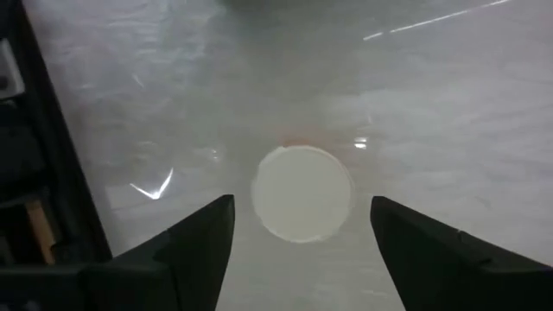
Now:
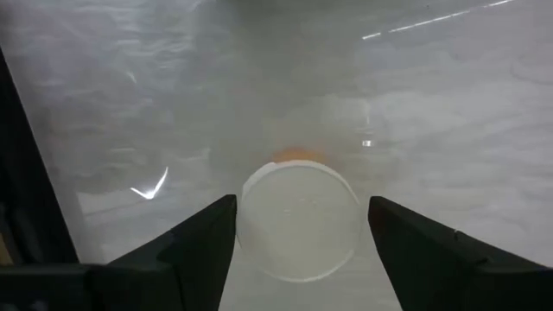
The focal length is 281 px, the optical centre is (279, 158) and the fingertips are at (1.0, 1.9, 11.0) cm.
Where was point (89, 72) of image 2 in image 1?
[116, 76]
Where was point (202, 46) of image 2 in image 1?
[213, 51]
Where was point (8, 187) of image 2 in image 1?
[51, 176]
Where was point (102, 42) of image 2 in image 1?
[127, 52]
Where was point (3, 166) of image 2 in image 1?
[47, 158]
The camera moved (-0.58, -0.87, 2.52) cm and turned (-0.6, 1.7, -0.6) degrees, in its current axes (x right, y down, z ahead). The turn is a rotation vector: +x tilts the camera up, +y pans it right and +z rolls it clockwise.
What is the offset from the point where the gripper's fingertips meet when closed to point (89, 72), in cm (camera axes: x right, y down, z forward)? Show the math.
In image 1: (116, 76)
Lens distortion: small
With the camera's turn undone = (116, 76) rotated by (0.6, -1.7, 0.6) degrees = (105, 70)
Disparity in x = 105 - 89 = 16 px
Pixels from centre = 105 - 279 = -174 px
Depth = (focal length × move right - pixels from centre × move ahead) / disparity = (281 × (-0.58) - (-174) × 2.52) / 16 = (-162.98 - (-438.48)) / 16 = 275.5 / 16 = 17.2 cm
Right of the camera ≈ -11.8 cm
Down from the camera ≈ -5.3 cm
From the fingertips = (right, down, depth) - fingertips = (-11.8, -5.3, 17.2) - (1.0, 1.9, 11.0) = (-12.8, -7.2, 6.2) cm
Between the fingers? no
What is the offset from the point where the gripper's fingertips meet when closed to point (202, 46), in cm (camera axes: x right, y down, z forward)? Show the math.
In image 1: (213, 51)
Lens distortion: small
With the camera's turn undone = (213, 51) rotated by (0.6, -1.7, 0.6) degrees = (205, 46)
Disparity in x = 205 - 202 = 3 px, too small to triangulate
Depth ≈ 15.8 cm
Right of the camera = (x - centre x) × depth / focal length = (202 - 279) × 15.8 / 281 = -4.3 cm
Down from the camera = (y - centre y) × depth / focal length = (46 - 158) × 15.8 / 281 = -6.3 cm
From the fingertips = (right, down, depth) - fingertips = (-4.3, -6.3, 15.8) - (1.0, 1.9, 11.0) = (-5.3, -8.2, 4.8) cm
Between the fingers? no
